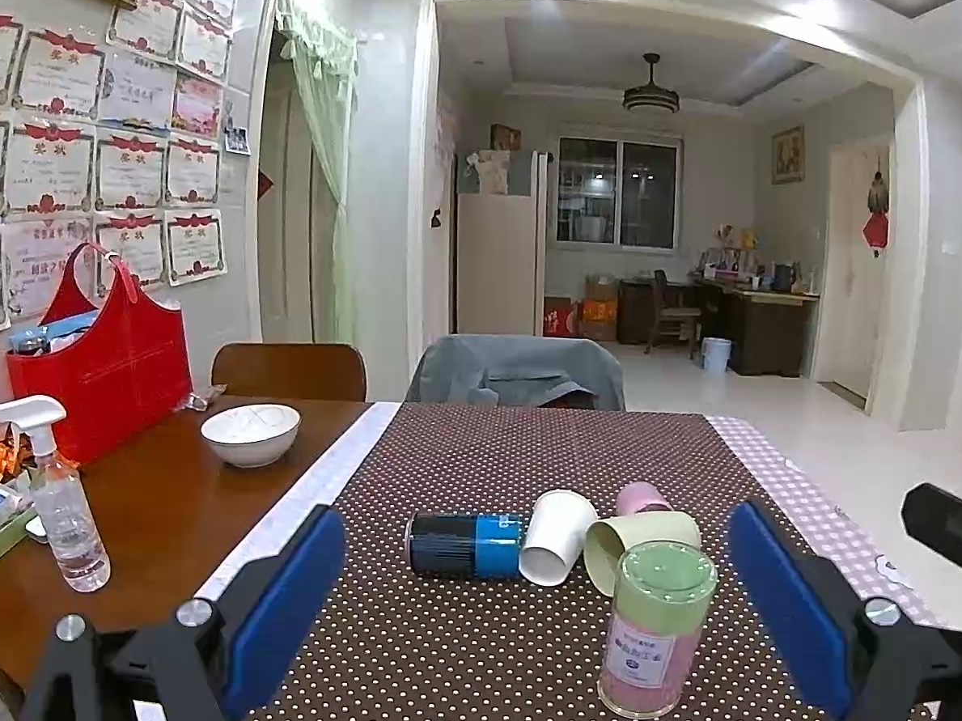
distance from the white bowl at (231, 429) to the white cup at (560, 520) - 22.7 inches.
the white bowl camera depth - 28.1 inches.
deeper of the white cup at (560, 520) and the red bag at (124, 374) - The red bag.
